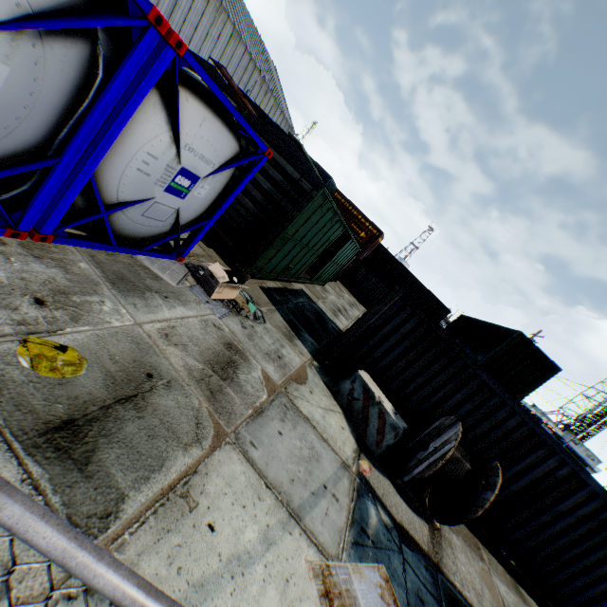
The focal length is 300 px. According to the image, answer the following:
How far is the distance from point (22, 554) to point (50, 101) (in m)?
3.85

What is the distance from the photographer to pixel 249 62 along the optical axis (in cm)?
3769

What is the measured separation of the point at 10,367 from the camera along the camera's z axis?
102 inches

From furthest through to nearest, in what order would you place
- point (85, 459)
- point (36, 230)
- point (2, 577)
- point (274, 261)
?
point (274, 261) → point (36, 230) → point (85, 459) → point (2, 577)

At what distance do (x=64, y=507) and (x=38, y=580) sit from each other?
1.36 feet

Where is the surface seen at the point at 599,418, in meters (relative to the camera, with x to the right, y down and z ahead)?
(53.28, 20.72, 54.56)

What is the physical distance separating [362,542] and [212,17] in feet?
141

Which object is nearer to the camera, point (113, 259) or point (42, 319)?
point (42, 319)

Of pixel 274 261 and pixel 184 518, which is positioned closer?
pixel 184 518

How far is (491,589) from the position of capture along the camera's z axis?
20.0 feet

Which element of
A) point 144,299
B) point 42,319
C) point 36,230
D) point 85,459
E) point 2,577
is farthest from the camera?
point 144,299

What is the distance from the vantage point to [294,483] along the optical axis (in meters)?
4.13

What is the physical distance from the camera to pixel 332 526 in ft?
13.3

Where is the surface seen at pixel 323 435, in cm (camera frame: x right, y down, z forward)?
(38, 248, 568)

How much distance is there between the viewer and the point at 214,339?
17.6 feet

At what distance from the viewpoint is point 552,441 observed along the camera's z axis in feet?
23.2

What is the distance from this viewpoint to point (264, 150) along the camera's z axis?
583 centimetres

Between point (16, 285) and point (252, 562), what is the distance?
372cm

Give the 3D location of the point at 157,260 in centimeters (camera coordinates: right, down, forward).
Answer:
(-286, -85, 597)

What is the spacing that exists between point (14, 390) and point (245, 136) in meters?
5.46

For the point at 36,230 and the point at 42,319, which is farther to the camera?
the point at 36,230

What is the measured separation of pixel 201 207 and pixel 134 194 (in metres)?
1.56

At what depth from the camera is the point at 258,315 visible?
25.5 ft
